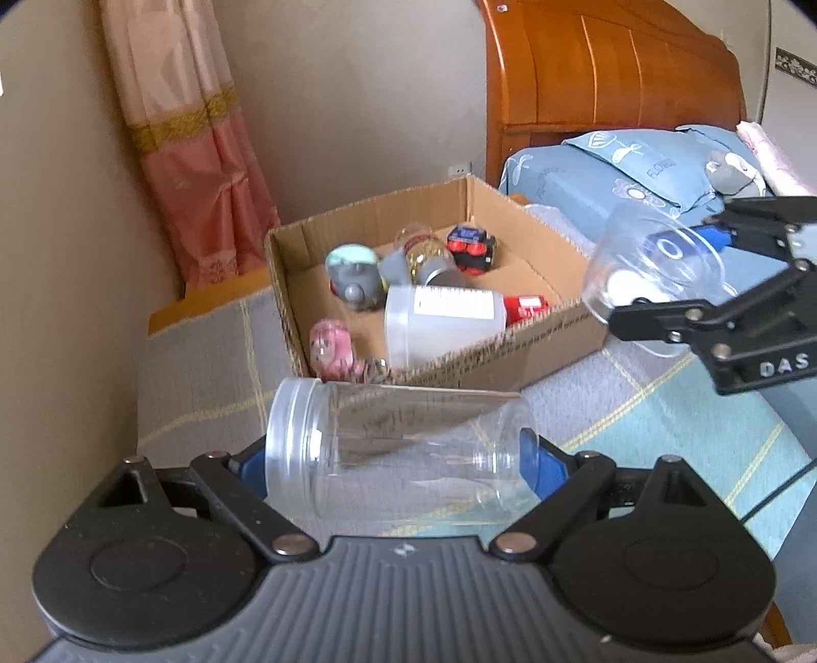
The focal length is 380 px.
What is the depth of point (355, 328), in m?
0.329
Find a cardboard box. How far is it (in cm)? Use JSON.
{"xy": [534, 261], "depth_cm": 36.1}
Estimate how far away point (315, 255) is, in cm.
40.4
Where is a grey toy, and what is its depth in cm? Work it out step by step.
Position in the image: (356, 281)
Edge pixels: (333, 291), (381, 280)
Size in the image = √((381 − 333)² + (291 − 280)²) = 49 px
Real size ≈ 4.3 cm
Depth = focal length × real size / size in the image = 380 × 4.3 / 49 = 33.3 cm
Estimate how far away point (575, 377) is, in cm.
29.8
